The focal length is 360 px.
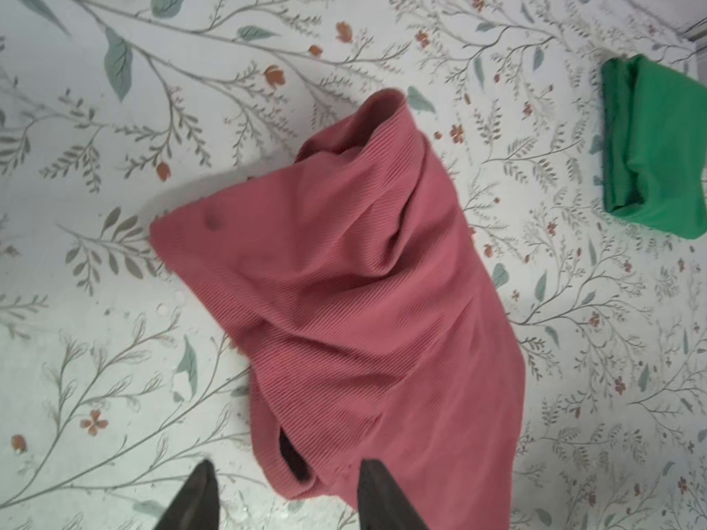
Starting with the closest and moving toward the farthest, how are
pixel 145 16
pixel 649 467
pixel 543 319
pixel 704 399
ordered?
pixel 145 16 < pixel 543 319 < pixel 649 467 < pixel 704 399

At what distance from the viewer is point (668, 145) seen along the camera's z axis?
18.17 inches

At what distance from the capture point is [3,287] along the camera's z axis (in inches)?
5.93

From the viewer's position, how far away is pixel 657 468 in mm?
461

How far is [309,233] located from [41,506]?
0.623ft

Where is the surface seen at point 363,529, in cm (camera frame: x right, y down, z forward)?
(0.2, 5.9, 8.5)

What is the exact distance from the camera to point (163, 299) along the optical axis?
0.627 ft

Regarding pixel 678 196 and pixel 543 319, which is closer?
pixel 543 319

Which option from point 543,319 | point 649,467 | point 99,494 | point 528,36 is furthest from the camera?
point 649,467

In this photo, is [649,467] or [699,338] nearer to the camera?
[649,467]

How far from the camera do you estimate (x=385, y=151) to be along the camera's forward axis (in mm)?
205

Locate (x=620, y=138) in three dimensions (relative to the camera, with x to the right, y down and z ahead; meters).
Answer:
(0.283, -0.127, 0.450)

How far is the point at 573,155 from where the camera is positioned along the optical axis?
0.435 m

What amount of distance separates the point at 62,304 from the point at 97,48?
136mm

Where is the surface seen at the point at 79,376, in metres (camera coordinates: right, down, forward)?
(-0.142, 0.055, 0.165)

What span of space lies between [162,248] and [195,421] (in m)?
0.095

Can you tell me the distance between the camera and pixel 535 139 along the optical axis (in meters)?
0.400

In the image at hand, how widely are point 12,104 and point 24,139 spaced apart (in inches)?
0.70

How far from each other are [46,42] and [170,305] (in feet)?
0.486

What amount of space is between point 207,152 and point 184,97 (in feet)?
0.110

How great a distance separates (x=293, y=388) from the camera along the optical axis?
0.650 feet

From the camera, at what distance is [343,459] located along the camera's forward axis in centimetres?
20.4

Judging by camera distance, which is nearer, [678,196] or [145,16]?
[145,16]
